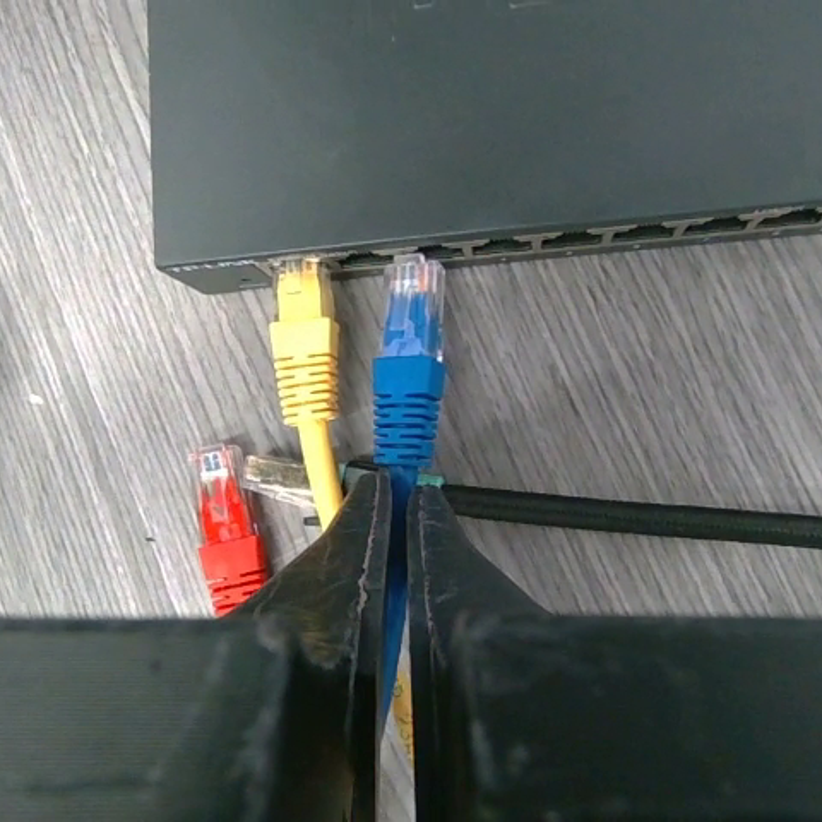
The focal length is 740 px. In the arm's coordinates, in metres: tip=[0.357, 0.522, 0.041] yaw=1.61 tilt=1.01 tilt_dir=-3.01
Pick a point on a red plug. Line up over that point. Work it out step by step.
Red plug: pixel (232, 552)
Spot straight below the gripper: (413, 497)
Error right in the picture: about -0.040 m
Error up in the picture: about -0.012 m
Picture right, in the arm's axes = (cos(yaw), sin(yaw)) = (cos(1.61), sin(1.61)) = (-0.039, 0.999)
Picture up, in the arm's axes = (-sin(yaw), cos(yaw)) = (-0.999, -0.039)
Move = error right * picture right + error up * picture up = -0.040 * (-0.039, 0.999) + (-0.012) * (-0.999, -0.039) = (0.014, -0.039) m
Goal = tip + move = (0.357, 0.522) + (0.014, -0.039) = (0.371, 0.483) m
Length of the move = sqrt(0.014^2 + (-0.039)^2) = 0.041 m
Already lined up (within 0.02 m)? 0.041 >= 0.02, so no
